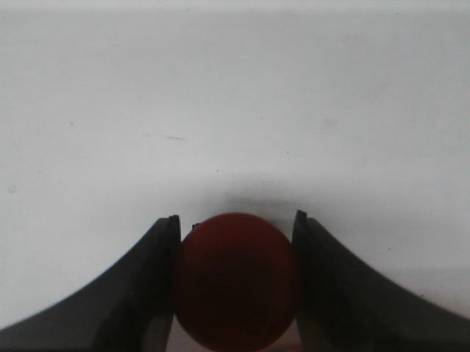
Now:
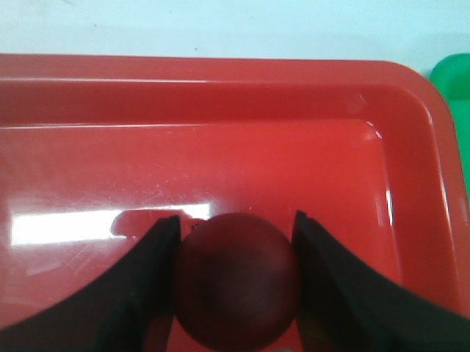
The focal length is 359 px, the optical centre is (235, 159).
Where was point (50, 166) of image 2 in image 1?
out of view
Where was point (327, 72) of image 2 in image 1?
out of view
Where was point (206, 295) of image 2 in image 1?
moved
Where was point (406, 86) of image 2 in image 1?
out of view
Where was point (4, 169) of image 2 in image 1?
out of view
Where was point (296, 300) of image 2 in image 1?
on the gripper
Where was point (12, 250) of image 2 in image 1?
out of view
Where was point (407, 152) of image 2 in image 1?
out of view
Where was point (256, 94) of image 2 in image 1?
out of view
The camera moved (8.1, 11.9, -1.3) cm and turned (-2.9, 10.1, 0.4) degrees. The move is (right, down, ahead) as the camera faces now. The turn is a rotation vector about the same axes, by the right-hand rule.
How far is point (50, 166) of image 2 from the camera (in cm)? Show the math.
In image 1: out of view, so can't triangulate
Depth by eye ≈ 17.9 cm
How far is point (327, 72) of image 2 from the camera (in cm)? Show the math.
In image 1: out of view, so can't triangulate
Depth by eye ≈ 18.5 cm
